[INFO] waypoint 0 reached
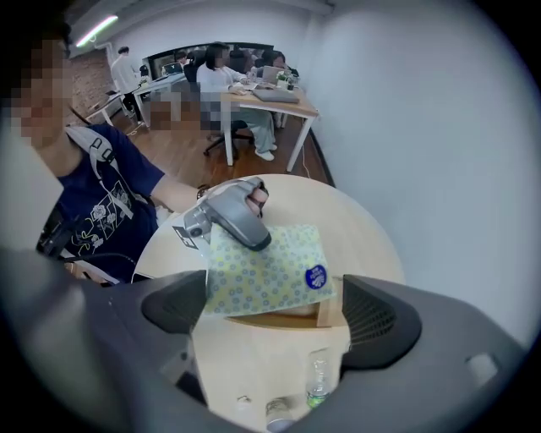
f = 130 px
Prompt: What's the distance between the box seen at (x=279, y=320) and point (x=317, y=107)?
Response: about 260.7 centimetres

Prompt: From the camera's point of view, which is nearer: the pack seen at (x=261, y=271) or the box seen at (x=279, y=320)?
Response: the pack

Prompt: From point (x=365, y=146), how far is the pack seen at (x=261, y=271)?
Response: about 145.2 centimetres

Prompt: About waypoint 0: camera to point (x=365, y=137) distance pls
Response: about 97.4 centimetres

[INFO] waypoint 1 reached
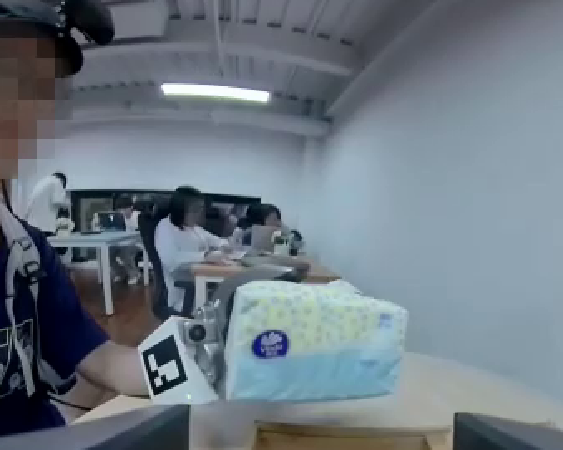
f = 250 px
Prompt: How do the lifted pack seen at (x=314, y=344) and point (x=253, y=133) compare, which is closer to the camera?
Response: the lifted pack seen at (x=314, y=344)

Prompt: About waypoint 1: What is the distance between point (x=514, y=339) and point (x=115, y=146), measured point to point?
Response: about 548.1 centimetres

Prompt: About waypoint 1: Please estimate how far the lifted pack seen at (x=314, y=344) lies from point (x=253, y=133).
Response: about 456.6 centimetres

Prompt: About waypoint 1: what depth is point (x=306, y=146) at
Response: about 431.6 centimetres

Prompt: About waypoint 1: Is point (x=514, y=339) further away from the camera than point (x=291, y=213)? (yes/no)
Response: no

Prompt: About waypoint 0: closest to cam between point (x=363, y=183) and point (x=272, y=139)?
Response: point (x=363, y=183)

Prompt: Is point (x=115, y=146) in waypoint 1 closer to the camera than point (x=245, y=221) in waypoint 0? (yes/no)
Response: no

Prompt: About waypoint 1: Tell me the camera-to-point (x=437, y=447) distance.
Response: about 15.4 centimetres

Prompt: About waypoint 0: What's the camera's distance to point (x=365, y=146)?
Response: about 98.6 centimetres

